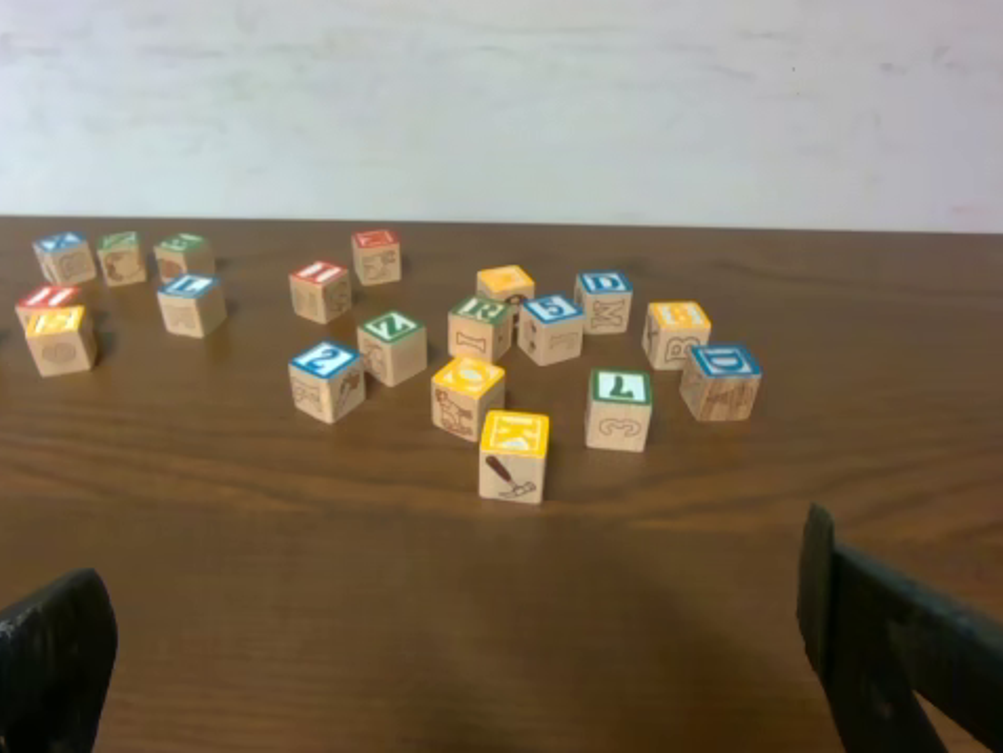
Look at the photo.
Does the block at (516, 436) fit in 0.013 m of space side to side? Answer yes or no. no
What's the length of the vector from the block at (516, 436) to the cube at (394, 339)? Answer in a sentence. My estimate is 0.106 m.
